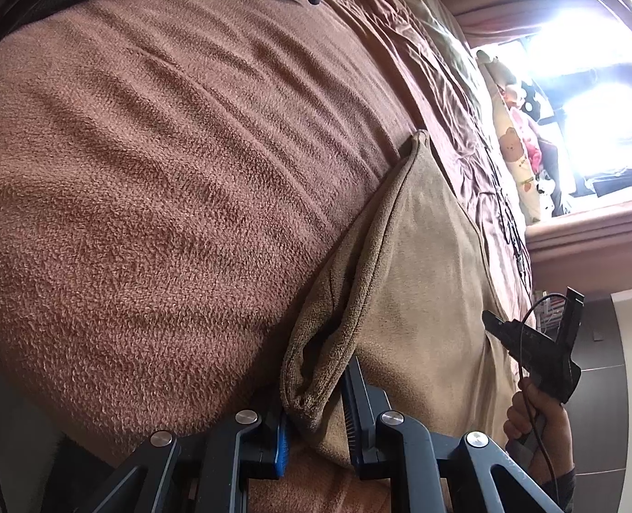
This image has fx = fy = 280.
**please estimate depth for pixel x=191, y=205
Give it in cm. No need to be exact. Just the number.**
10

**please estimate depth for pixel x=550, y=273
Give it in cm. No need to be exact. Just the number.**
141

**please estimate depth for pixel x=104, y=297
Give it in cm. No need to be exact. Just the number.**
7

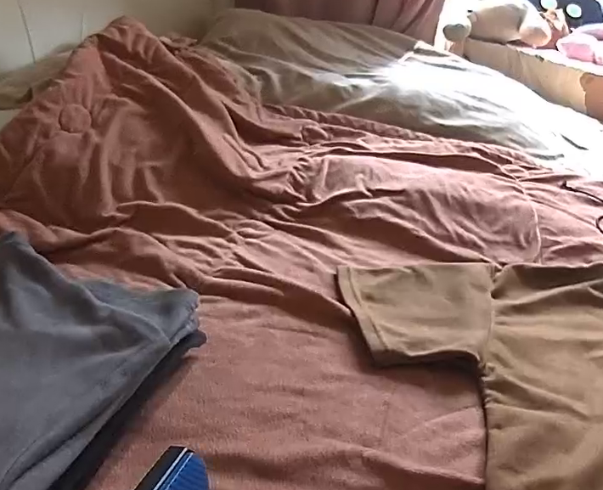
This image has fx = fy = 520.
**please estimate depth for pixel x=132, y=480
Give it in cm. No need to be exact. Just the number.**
33

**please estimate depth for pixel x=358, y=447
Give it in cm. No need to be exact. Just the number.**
37

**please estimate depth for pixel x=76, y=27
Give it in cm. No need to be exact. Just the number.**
98

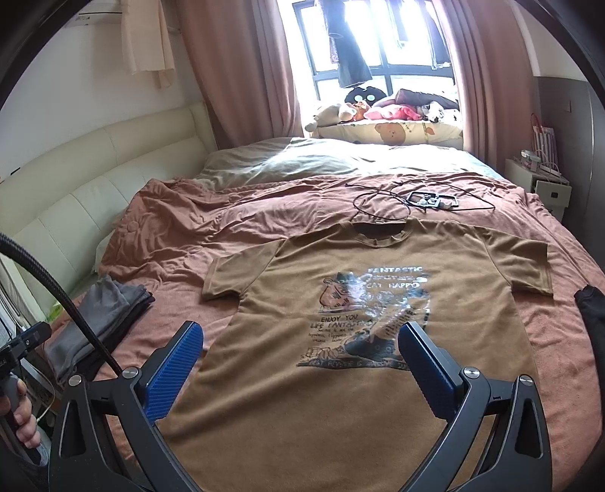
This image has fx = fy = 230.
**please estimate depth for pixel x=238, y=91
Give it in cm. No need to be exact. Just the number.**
129

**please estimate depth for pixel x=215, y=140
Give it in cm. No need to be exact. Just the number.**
148

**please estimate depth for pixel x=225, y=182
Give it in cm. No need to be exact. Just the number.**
106

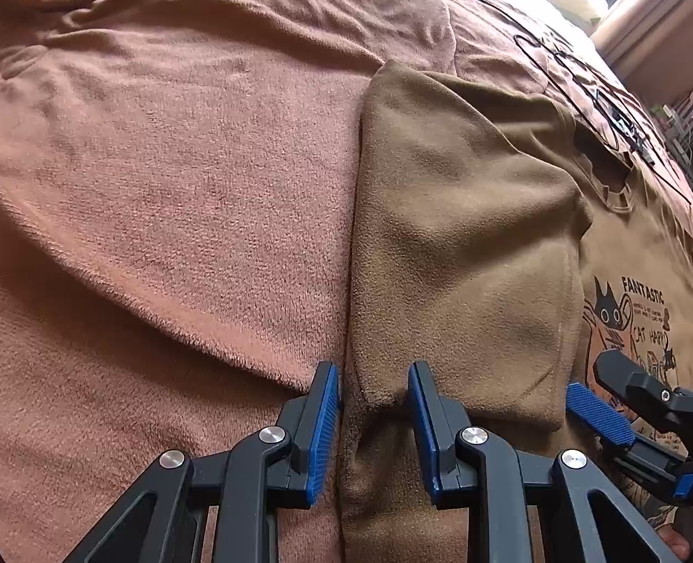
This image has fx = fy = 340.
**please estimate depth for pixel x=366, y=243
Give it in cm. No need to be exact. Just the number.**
14

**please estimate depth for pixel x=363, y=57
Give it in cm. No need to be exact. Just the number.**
21

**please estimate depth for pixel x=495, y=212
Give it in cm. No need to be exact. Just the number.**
16

